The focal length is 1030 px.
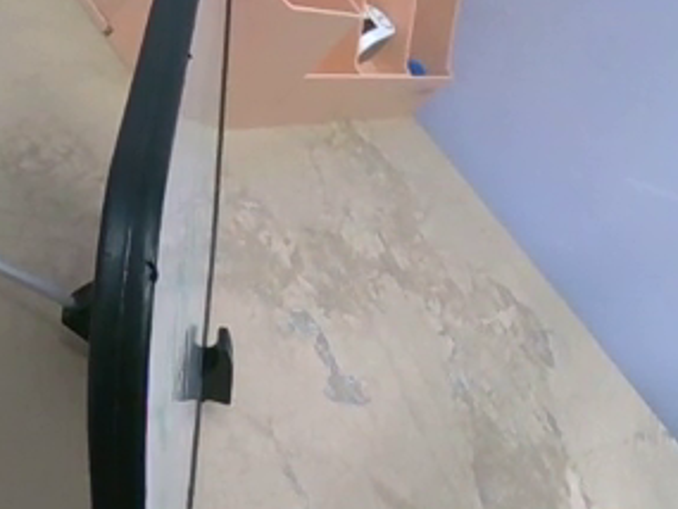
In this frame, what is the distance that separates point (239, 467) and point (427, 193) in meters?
0.373

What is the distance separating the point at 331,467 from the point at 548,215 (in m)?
0.450

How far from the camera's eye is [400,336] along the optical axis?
1.876ft

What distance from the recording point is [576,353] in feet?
2.501

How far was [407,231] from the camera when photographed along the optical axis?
0.668m

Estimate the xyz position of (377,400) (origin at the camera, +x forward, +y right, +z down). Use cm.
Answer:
(51.2, 1.8, 7.3)

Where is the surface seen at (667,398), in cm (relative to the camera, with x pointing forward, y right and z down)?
(84.6, 25.8, 11.7)

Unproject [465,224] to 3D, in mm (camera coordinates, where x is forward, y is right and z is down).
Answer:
(753, 86, -19)

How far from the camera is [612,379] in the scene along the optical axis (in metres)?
0.786

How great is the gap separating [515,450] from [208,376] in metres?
0.262

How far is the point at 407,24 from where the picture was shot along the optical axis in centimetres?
72.5

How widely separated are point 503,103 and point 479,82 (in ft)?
0.082

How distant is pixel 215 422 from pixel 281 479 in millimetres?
38

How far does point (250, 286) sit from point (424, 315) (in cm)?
15.3

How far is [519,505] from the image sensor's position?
0.551 metres

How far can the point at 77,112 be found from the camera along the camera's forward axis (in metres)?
0.472

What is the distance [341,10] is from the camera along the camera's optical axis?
1.860ft

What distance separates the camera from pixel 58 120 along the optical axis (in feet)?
1.500
